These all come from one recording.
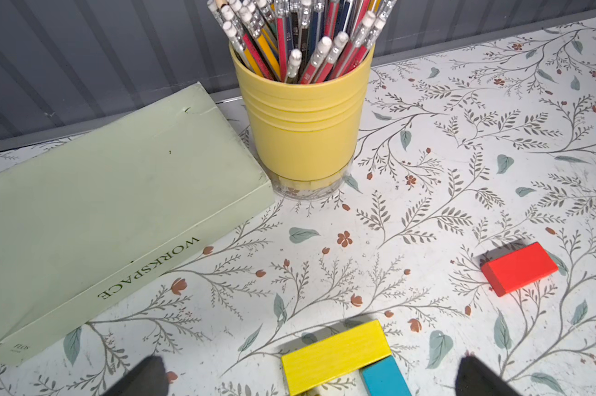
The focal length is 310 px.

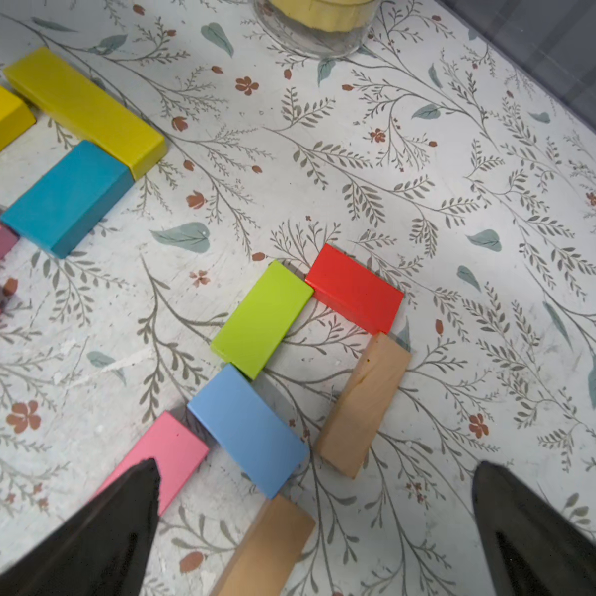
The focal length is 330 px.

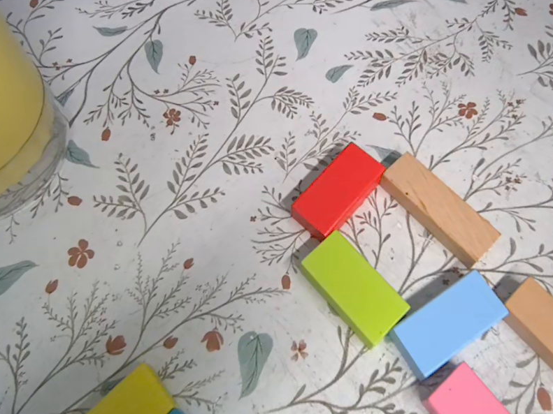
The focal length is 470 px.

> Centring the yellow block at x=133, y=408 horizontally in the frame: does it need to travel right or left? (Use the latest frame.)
right
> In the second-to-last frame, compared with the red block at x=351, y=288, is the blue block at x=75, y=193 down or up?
up
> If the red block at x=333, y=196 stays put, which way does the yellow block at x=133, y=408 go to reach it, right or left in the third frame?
right
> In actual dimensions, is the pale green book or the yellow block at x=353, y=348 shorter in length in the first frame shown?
yellow block
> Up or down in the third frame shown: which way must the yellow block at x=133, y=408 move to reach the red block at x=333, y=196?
up
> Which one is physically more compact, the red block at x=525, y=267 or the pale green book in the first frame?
red block
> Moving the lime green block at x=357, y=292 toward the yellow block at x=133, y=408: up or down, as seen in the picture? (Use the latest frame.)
down
